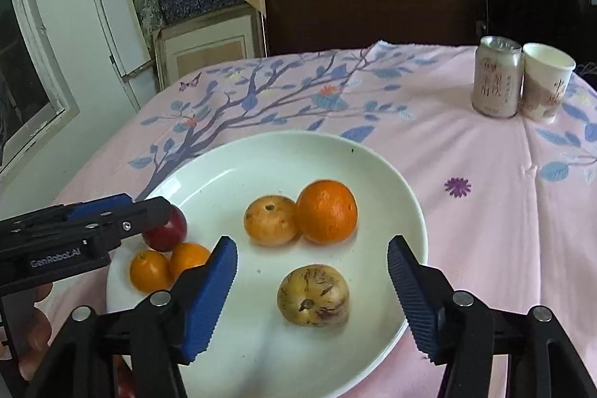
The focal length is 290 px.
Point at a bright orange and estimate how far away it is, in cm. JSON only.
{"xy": [327, 204], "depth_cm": 19.6}
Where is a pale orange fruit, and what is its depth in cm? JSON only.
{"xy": [270, 220], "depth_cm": 21.1}
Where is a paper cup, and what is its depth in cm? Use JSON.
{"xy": [547, 82], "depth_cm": 24.8}
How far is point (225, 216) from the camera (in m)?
0.261
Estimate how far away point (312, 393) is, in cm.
11.9
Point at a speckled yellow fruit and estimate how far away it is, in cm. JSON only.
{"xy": [313, 297], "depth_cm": 14.9}
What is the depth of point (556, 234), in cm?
17.4
